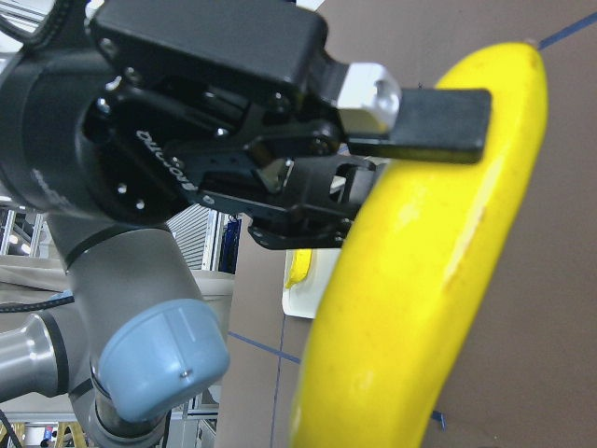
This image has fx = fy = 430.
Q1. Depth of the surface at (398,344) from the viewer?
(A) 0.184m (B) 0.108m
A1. (B) 0.108m

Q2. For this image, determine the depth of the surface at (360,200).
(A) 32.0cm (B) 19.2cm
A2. (B) 19.2cm

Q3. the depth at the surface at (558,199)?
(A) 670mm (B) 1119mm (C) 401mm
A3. (C) 401mm

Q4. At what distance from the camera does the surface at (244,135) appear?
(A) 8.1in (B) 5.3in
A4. (B) 5.3in

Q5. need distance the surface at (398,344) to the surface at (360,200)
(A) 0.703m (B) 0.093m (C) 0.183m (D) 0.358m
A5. (B) 0.093m

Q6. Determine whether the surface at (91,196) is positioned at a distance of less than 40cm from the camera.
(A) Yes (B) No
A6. (A) Yes

